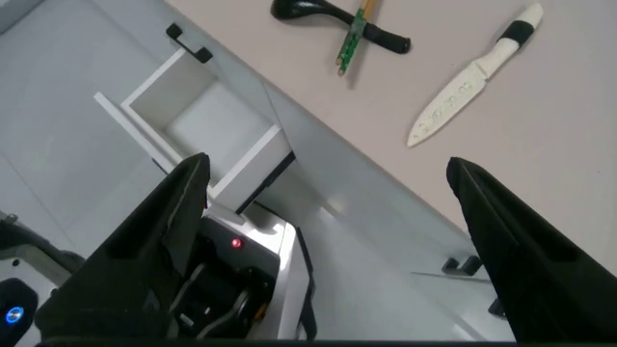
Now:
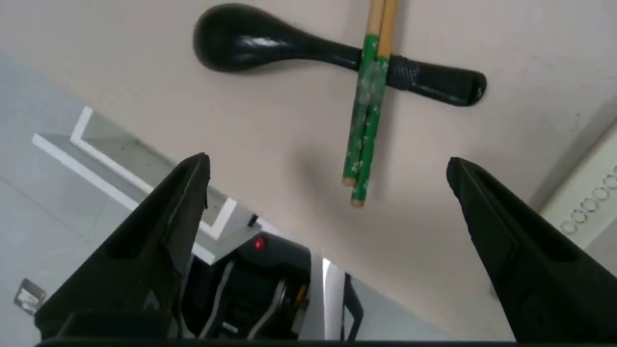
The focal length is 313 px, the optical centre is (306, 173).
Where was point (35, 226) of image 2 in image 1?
[15, 209]
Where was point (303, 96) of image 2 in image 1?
[320, 37]
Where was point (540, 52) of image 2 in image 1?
[438, 38]
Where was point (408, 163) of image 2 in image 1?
[368, 74]
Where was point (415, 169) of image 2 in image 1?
[371, 77]
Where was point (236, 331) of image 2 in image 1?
[190, 327]
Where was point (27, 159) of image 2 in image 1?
[39, 146]
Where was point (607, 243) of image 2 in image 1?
[460, 116]
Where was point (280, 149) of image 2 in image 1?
[303, 58]
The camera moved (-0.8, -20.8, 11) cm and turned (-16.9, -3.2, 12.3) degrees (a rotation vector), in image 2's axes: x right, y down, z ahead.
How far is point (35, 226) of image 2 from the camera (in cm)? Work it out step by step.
Match in image 1: (15, 209)
Lens distortion: small
Corrected for the turn = (15, 209) rotated by (16.9, 3.2, -12.3) degrees = (54, 173)
Shift in y = 173 − 226 = -53 px
Pixels from centre = 173 − 173 = 0 px
Depth = (focal length × move down − pixels from centre × move ahead) / shift = (313 × (-20.8) − 0 × 11) / (-53) = (-6510.4 − 0) / (-53) = -6510.4 / (-53) = 122.8 cm
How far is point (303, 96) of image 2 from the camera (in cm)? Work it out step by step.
Match in image 1: (320, 37)
Lens distortion: small
Corrected for the turn = (320, 37) rotated by (16.9, 3.2, -12.3) degrees = (296, -95)
Shift in y = -95 − 96 = -191 px
Pixels from centre = -95 − 173 = -268 px
Depth = (focal length × move down − pixels from centre × move ahead) / shift = (313 × (-20.8) − (-268) × 11) / (-191) = (-6510.4 − (-2948)) / (-191) = -3562.4 / (-191) = 18.7 cm
